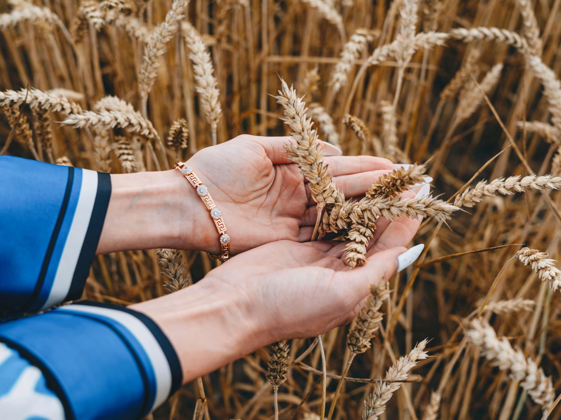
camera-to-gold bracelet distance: 378 mm
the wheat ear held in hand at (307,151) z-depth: 311 mm
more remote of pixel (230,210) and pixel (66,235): Pixel (230,210)
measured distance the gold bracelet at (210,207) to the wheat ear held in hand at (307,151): 102 mm
